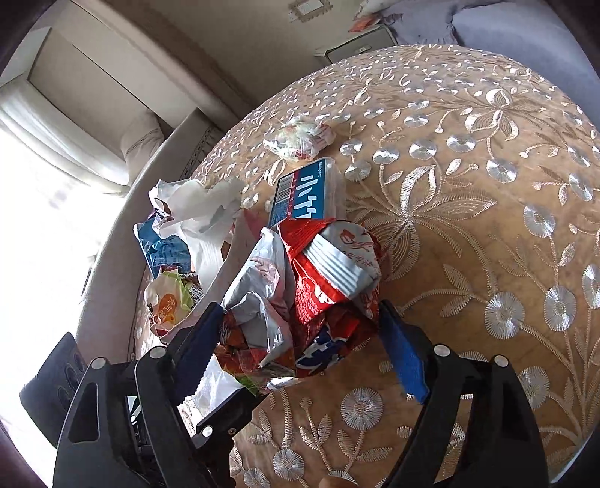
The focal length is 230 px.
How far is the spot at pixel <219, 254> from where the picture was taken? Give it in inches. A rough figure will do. 6in.
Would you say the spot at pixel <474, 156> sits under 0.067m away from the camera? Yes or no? No.
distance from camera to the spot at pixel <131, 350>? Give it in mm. 327mm.
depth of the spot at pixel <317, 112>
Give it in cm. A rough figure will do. 30cm.
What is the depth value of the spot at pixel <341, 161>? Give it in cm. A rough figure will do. 21cm.
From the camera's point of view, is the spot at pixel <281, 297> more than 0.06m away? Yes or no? Yes.
